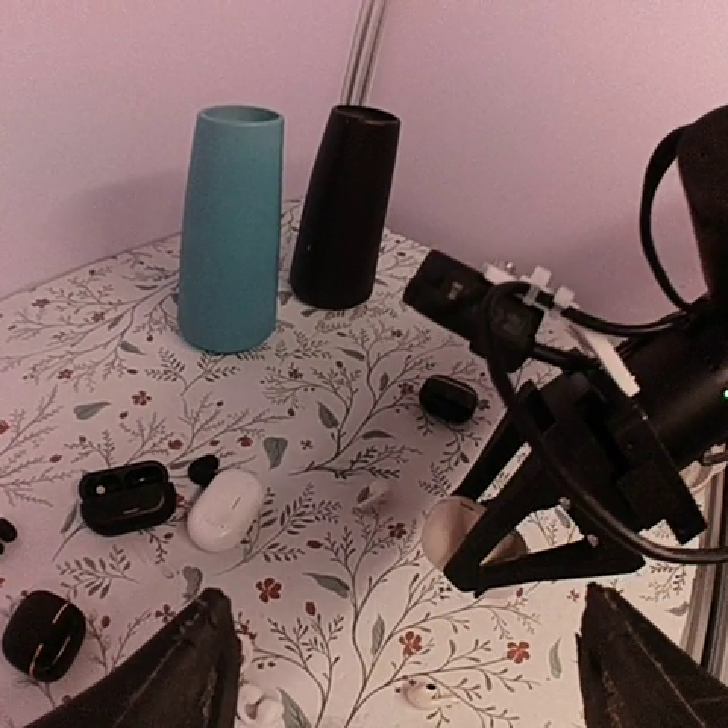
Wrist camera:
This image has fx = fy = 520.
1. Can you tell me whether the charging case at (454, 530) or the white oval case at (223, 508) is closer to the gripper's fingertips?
charging case
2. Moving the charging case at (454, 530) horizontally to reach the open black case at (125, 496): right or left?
left
